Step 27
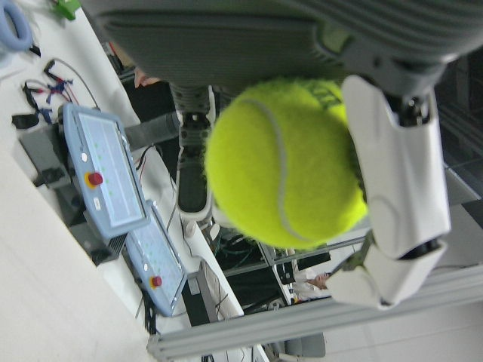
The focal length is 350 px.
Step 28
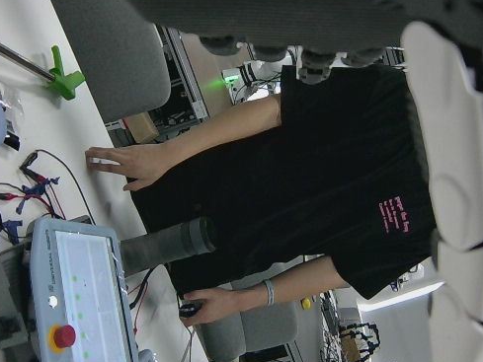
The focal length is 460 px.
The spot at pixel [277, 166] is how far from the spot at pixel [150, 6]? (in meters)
0.937m
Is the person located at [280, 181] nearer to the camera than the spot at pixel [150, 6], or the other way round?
the spot at pixel [150, 6]
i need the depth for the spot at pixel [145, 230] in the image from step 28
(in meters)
1.112m
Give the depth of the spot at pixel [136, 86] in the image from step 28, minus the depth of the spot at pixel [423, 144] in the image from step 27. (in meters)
1.037m
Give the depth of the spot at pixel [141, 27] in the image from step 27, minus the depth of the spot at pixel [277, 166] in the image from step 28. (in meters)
-0.945m
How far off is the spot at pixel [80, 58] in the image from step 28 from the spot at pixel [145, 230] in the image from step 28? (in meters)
0.439m
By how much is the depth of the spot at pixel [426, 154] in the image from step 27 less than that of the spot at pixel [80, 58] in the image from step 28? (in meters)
1.028m
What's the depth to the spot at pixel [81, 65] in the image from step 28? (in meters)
1.109m
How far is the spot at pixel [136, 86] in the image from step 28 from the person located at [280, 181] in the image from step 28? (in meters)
0.423m
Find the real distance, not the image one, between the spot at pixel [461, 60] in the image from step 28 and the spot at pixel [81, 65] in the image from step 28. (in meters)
1.134m
